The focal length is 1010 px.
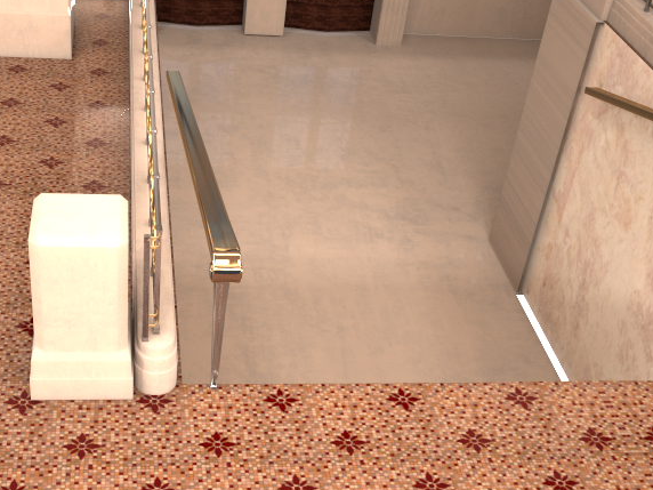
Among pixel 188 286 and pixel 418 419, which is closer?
pixel 418 419

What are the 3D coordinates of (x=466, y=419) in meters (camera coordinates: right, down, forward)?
(0.63, 0.79, 4.54)

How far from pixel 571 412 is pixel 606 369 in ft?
14.9

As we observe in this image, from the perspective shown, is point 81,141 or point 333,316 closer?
point 81,141

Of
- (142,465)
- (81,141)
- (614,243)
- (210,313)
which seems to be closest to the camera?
(142,465)

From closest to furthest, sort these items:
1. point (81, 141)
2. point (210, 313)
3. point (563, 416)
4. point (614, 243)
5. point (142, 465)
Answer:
point (142, 465) < point (563, 416) < point (81, 141) < point (614, 243) < point (210, 313)

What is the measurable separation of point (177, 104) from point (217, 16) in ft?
31.5

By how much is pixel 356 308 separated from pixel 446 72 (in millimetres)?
6604

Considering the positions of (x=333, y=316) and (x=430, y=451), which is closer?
(x=430, y=451)

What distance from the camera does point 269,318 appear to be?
32.7 feet

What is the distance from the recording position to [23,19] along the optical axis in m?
7.12

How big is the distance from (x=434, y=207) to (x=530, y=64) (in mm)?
5230

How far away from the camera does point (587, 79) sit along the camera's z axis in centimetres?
960

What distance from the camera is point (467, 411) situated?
4584mm

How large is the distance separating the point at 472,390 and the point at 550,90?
6085 mm

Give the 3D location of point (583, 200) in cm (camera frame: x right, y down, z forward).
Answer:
(238, -40, 957)

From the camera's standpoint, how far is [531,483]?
4245 mm

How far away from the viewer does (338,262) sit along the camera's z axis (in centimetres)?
1098

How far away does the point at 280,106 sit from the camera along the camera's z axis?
1411cm

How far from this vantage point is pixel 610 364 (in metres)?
8.94

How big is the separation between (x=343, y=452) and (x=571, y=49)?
653cm

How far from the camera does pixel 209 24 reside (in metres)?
16.2

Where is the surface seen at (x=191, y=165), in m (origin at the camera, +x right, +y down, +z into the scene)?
(-0.72, -0.42, 5.34)
